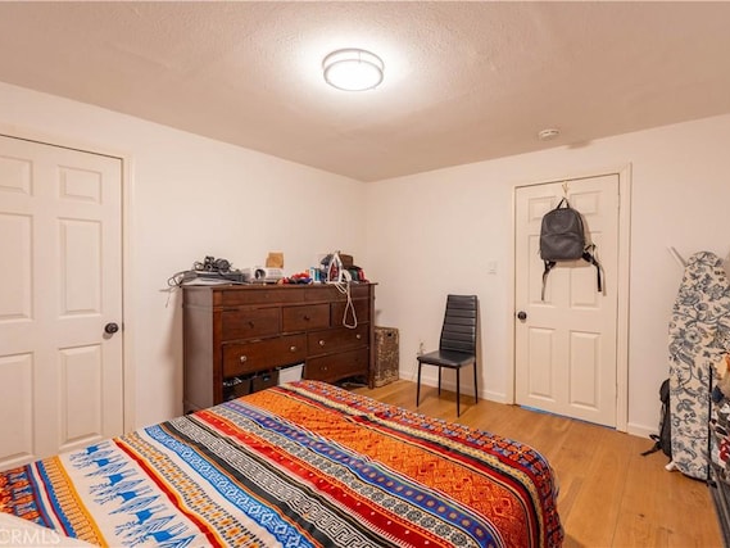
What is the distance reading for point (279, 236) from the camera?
145 inches

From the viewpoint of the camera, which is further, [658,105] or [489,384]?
[489,384]

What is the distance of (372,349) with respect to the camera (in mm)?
3925

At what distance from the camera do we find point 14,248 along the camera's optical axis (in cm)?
227

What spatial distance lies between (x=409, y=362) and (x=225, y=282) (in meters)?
2.28

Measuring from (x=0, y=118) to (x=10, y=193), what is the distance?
1.39ft

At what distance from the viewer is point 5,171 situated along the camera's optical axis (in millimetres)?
2235

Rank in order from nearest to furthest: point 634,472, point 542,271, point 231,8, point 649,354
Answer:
point 231,8 < point 634,472 < point 649,354 < point 542,271

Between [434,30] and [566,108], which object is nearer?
[434,30]

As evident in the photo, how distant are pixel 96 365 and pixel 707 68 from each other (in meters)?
4.05

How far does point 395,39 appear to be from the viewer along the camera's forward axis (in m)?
1.71

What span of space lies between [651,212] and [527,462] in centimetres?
239

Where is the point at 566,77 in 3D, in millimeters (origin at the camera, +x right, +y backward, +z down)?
(1114, -2008, -1084)

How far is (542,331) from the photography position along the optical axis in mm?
3277

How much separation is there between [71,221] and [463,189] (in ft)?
10.6

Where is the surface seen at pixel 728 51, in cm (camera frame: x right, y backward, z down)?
(175, -172, -107)

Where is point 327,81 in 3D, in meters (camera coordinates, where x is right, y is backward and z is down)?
(-0.20, -2.01, -1.04)

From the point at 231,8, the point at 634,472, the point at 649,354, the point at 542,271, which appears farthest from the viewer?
the point at 542,271

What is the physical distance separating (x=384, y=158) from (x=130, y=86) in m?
2.07

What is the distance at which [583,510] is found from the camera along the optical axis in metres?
1.96

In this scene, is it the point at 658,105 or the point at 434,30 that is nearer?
the point at 434,30

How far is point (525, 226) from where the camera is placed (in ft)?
11.0

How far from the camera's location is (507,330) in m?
3.46
